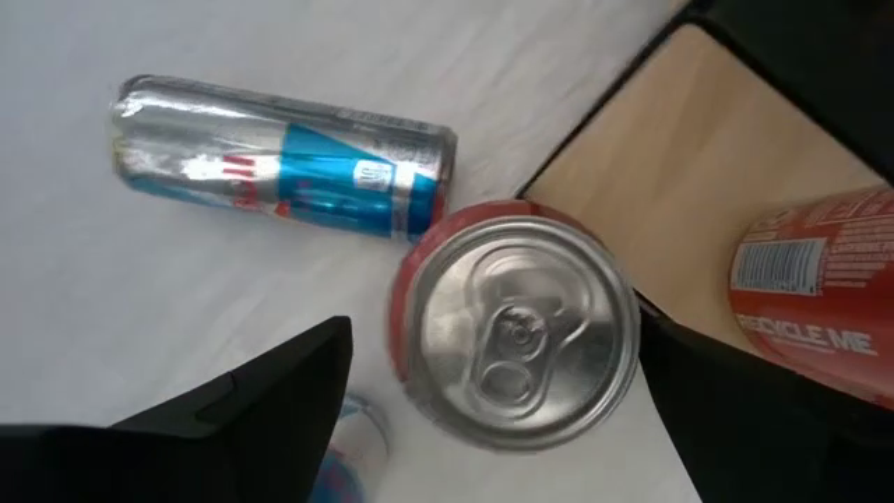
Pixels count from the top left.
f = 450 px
<question>How far is the slim silver-blue can @ (280, 154) beyond where the jaws currently end, along the gripper axis? Roughly is fine.</question>
<answer>Estimated 84 mm.</answer>
<question>Current distance from fingertips to the upright red can @ (516, 324)? Roughly is fine.</question>
<answer>Looks like 8 mm.</answer>
<question>Determine the left-right offset of the slim silver-blue can @ (280, 154) from the fingertips. Roughly is fine.</question>
<answer>It's 78 mm left.</answer>
<question>Up or down in the image to point at the slim silver-blue can @ (280, 154)?</question>
<answer>Should be up.</answer>
